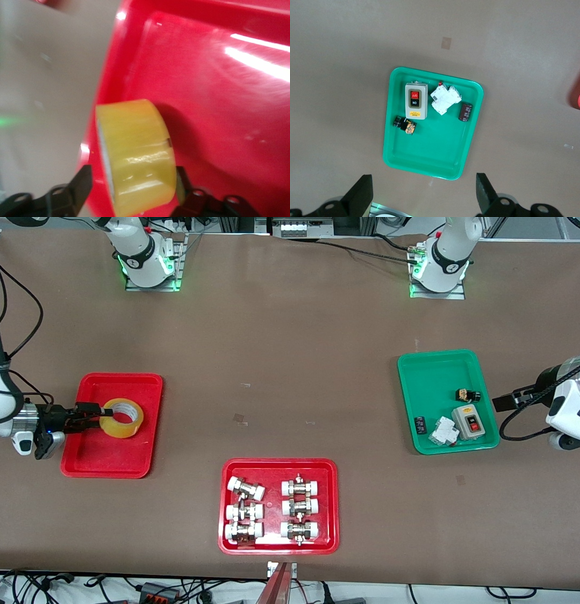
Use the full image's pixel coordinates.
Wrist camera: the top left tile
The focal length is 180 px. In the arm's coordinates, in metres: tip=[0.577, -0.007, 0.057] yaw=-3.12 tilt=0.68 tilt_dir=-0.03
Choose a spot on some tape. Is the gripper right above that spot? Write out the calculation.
Tape: pixel (136, 158)
Going straight down, the gripper lands at: (134, 172)
Error right in the image: about 0.029 m
Error up in the image: about 0.029 m
Image right, in the arm's axes = (cos(yaw), sin(yaw)) = (cos(-3.12), sin(-3.12)) = (-1.000, -0.022)
Image up, in the arm's axes = (-sin(yaw), cos(yaw)) = (0.022, -1.000)
Move = error right * image right + error up * image up = 0.029 * (-1.000, -0.022) + 0.029 * (0.022, -1.000) = (-0.028, -0.030) m
Goal = tip + move = (0.577, -0.007) + (-0.028, -0.030) = (0.549, -0.037) m
Length of the move = sqrt((-0.028)^2 + (-0.030)^2) = 0.041 m
Lined up (within 0.02 m)? 0.041 >= 0.02, so no
